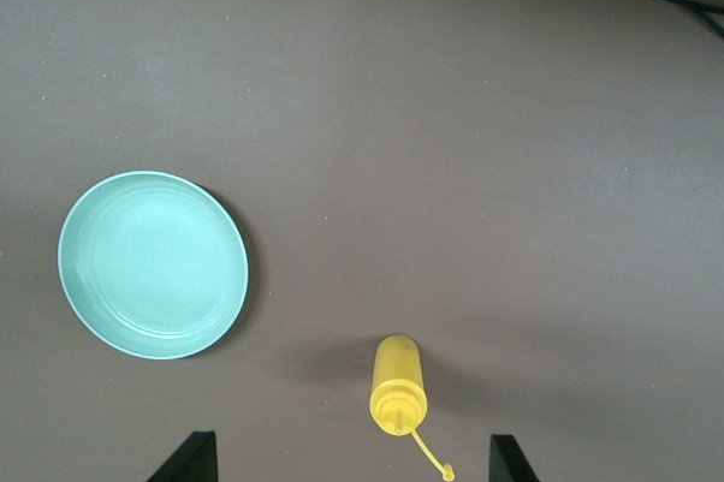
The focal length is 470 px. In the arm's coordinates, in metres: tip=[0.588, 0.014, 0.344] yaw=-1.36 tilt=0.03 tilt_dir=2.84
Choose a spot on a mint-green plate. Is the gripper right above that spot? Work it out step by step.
Mint-green plate: at (153, 266)
Going straight down, the gripper lands at: (379, 284)
Error right in the image ≈ -0.243 m
Error up in the image ≈ 0.023 m
Image right, in the arm's axes = (cos(yaw), sin(yaw)) = (cos(-1.36), sin(-1.36)) = (0.209, -0.978)
Image up, in the arm's axes = (-sin(yaw), cos(yaw)) = (0.978, 0.209)
Move = error right · image right + error up · image up = -0.243 · (0.209, -0.978) + 0.023 · (0.978, 0.209) = (-0.028, 0.242) m
Goal = tip + move = (0.588, 0.014) + (-0.028, 0.242) = (0.560, 0.256) m
Distance to move = √((-0.028)² + 0.242²) = 0.244 m
Lined up (within 0.02 m)? 0.244 ≥ 0.02, so no
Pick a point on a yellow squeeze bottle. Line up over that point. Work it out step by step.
Yellow squeeze bottle: at (399, 402)
Going straight down, the gripper lands at: (379, 284)
Error right in the image ≈ 0.018 m
Error up in the image ≈ -0.072 m
Image right, in the arm's axes = (cos(yaw), sin(yaw)) = (cos(-1.36), sin(-1.36)) = (0.209, -0.978)
Image up, in the arm's axes = (-sin(yaw), cos(yaw)) = (0.978, 0.209)
Move = error right · image right + error up · image up = 0.018 · (0.209, -0.978) + (-0.072) · (0.978, 0.209) = (-0.067, -0.033) m
Goal = tip + move = (0.588, 0.014) + (-0.067, -0.033) = (0.521, -0.019) m
Distance to move = √((-0.067)² + (-0.033)²) = 0.075 m
Already lined up (within 0.02 m)? 0.075 ≥ 0.02, so no
